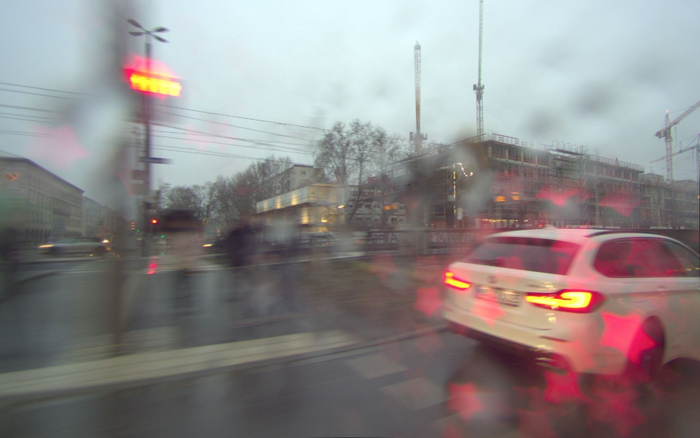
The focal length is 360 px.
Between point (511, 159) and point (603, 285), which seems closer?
point (603, 285)

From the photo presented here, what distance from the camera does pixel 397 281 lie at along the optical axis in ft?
30.3

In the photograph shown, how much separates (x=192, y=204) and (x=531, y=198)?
8405 centimetres

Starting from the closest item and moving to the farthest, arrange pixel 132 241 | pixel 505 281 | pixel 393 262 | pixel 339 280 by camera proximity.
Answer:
pixel 505 281 < pixel 339 280 < pixel 393 262 < pixel 132 241

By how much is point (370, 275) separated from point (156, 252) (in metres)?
5.89

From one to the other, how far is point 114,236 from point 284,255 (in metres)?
45.4

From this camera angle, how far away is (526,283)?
9.11 feet

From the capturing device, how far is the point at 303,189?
172 ft

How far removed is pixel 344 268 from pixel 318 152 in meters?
4.01

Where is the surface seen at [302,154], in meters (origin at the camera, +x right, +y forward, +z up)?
(-1.78, 12.74, 2.27)

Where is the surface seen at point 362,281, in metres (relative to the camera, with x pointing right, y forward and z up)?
(0.27, 9.54, -1.52)

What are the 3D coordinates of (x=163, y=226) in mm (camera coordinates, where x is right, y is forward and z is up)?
(-3208, 6091, -71)

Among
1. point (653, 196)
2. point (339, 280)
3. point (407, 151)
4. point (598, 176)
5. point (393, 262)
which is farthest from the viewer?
point (407, 151)

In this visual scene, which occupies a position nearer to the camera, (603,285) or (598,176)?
(603,285)

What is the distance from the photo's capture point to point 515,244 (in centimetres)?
309

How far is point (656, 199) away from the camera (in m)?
28.8

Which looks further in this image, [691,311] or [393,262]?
[393,262]

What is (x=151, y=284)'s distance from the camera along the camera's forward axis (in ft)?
19.2

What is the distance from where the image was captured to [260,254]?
5.41m

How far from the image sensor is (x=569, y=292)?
2.89m

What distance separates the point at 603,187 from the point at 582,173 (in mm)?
1574

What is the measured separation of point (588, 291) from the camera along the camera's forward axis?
2.97 metres

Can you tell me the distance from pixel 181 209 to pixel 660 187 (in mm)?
35305
